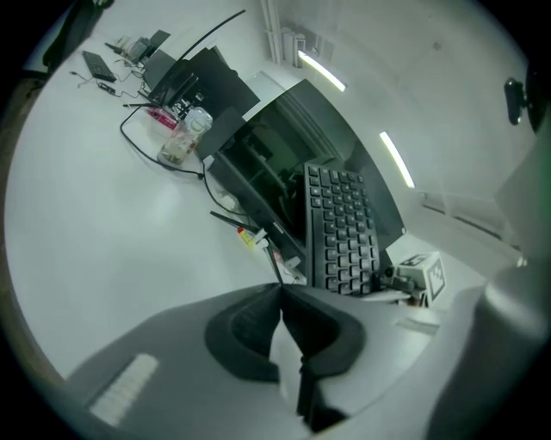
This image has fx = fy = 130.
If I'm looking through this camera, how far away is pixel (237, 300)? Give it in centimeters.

7

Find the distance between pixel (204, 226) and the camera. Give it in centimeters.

29

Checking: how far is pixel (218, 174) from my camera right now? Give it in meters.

0.49

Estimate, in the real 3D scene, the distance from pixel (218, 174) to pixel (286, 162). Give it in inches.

12

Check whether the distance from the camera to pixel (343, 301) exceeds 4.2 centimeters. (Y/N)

Y

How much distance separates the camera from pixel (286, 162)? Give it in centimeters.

34

